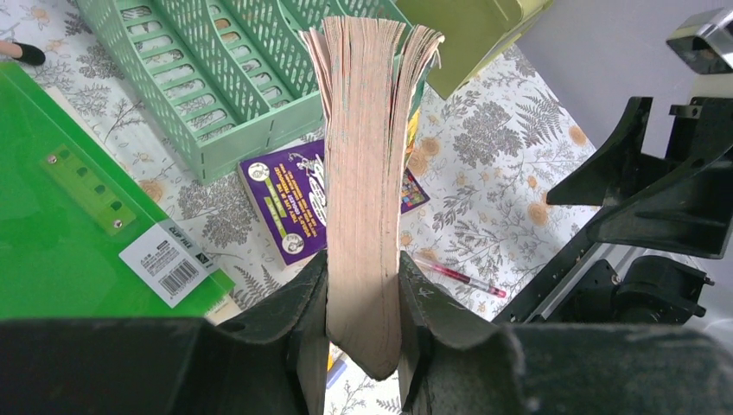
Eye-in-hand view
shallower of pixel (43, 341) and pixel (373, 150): pixel (43, 341)
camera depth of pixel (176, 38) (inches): 18
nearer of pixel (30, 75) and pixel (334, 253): pixel (334, 253)
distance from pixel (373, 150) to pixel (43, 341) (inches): 4
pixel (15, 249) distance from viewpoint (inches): 13
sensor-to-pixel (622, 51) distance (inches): 25
